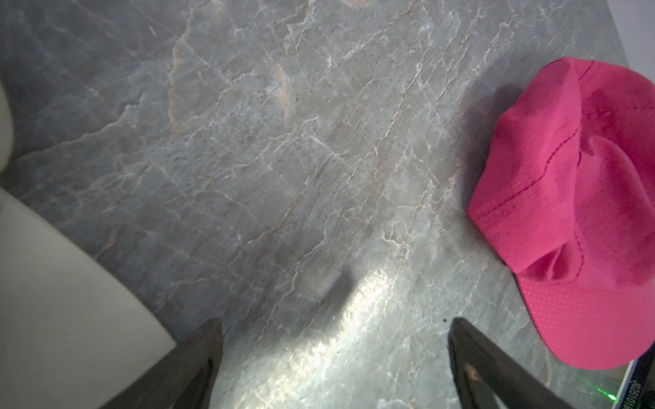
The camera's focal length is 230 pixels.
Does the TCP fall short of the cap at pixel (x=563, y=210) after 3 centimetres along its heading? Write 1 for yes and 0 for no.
1
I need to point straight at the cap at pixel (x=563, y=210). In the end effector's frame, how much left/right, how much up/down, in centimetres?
right: 13.1 centimetres, then up: 2.5 centimetres
